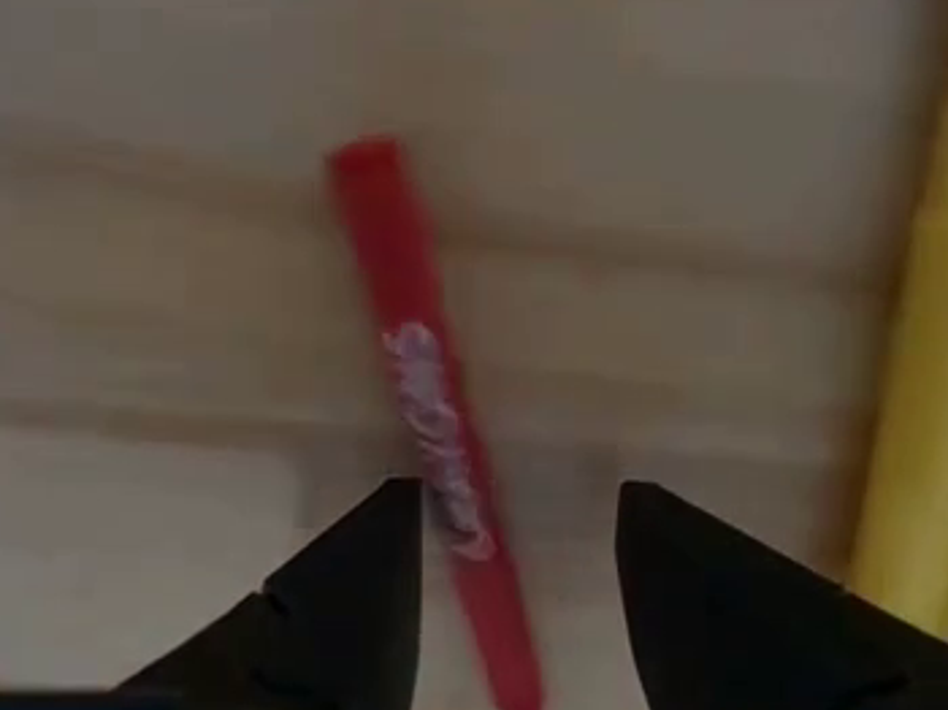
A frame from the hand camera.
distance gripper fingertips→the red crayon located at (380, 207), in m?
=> 0.04
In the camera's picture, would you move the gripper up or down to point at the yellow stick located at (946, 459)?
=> up
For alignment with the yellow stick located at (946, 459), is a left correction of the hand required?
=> No.
